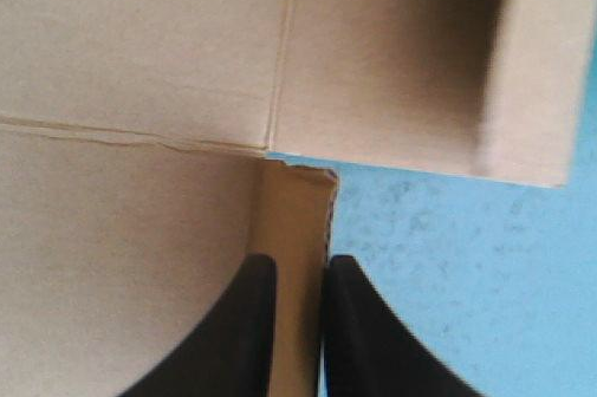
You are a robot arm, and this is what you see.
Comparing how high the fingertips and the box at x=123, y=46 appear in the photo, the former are lower.
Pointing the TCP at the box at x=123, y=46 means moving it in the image up.
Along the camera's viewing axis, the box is 18 cm out.
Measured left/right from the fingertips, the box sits 5 cm left.
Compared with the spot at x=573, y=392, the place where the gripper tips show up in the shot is higher.
